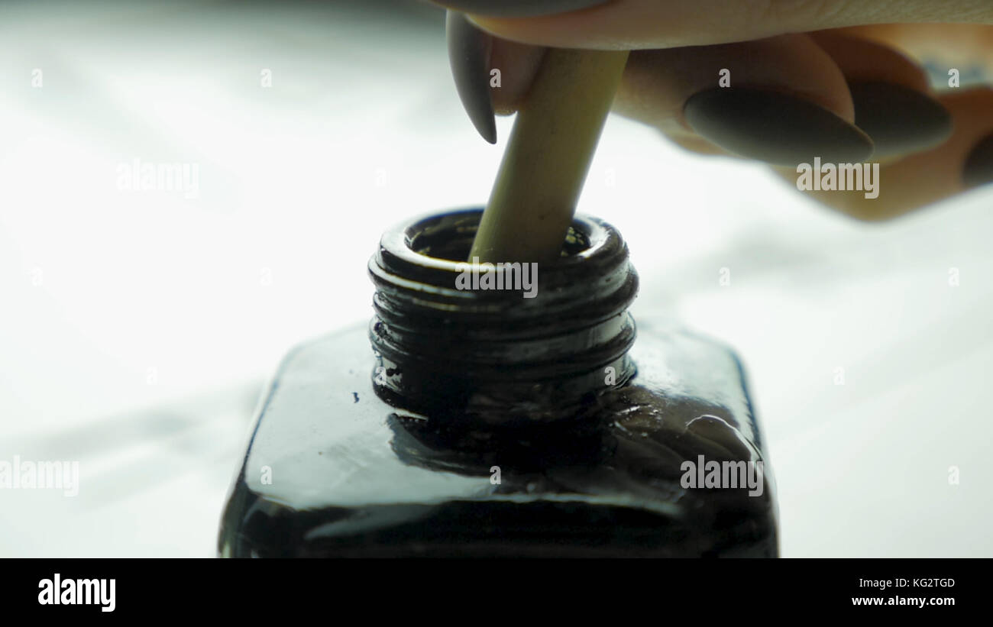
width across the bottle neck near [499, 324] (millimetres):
24
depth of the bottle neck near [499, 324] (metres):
0.127
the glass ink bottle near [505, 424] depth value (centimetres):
13.0
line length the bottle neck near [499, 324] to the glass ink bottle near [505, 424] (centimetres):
1.0
